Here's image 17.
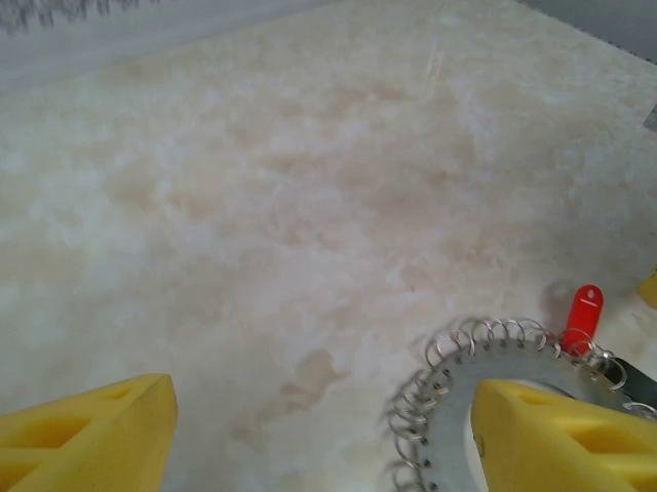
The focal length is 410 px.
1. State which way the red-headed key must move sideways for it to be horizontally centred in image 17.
left
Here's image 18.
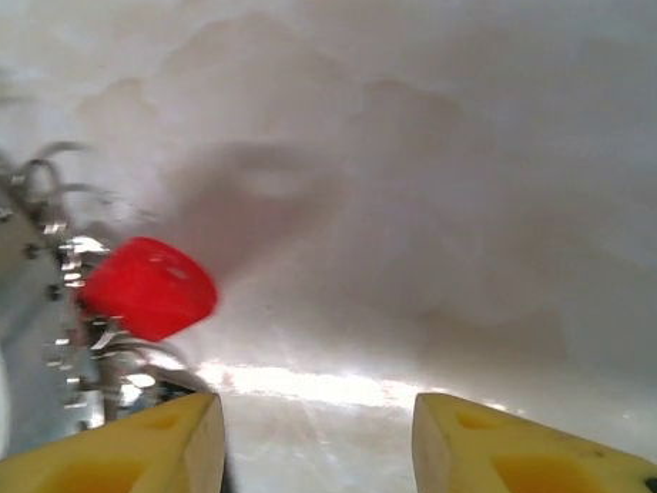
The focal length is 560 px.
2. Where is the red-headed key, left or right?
left
